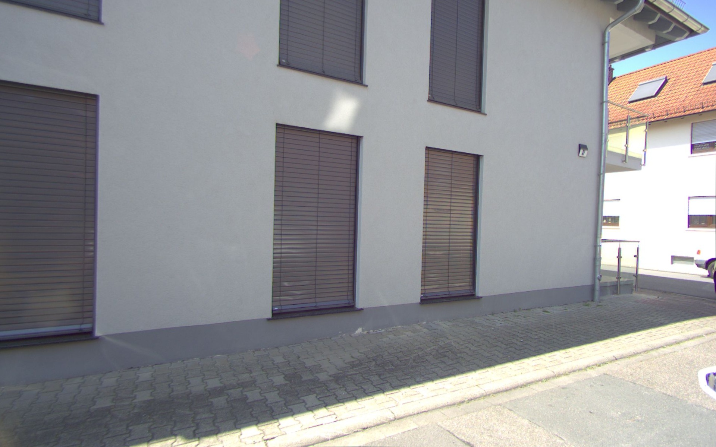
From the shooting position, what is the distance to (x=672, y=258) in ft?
53.2

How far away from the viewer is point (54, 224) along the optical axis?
3.39 meters

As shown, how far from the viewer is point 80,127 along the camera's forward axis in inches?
136

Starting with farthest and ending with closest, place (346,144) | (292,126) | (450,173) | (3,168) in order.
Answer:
(450,173), (346,144), (292,126), (3,168)

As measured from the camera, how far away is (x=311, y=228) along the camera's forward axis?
4675 millimetres

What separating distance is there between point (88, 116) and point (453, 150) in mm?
4627

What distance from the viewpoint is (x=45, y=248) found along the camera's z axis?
340cm

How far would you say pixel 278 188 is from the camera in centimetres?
442

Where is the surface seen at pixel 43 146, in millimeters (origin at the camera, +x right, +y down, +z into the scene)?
(-2887, -699, 3346)

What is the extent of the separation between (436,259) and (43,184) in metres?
4.78

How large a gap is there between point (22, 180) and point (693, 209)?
20.9m

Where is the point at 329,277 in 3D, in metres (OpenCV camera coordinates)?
(-0.41, 0.64, 4.78)

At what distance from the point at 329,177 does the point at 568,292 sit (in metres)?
5.55

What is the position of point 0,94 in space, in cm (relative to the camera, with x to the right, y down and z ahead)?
(-314, -111, 321)

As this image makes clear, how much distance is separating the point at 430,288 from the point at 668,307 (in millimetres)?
5015

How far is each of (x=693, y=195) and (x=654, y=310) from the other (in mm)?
12666

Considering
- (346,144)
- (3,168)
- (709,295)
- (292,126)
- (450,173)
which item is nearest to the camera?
(3,168)

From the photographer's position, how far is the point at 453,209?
5844 millimetres

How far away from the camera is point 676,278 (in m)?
11.3

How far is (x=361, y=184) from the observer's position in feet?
15.9

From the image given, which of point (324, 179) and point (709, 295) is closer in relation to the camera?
point (324, 179)

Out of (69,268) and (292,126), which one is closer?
(69,268)

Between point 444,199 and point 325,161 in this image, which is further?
point 444,199
